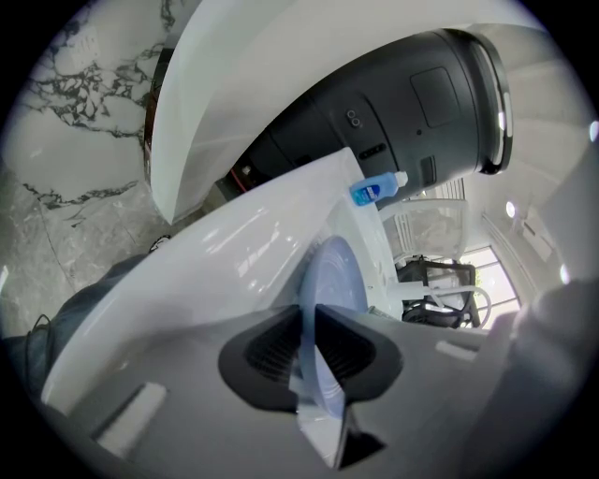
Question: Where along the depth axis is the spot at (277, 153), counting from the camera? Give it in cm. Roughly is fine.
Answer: 45 centimetres.

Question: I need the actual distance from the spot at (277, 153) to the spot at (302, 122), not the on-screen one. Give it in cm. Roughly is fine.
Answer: 14 centimetres.

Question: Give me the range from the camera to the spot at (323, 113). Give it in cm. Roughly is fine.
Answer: 33 centimetres.

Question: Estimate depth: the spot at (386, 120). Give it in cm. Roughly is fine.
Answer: 29 centimetres.

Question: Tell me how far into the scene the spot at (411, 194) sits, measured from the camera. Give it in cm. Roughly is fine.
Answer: 45 centimetres.

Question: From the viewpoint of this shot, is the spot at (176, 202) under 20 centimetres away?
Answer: Nope.

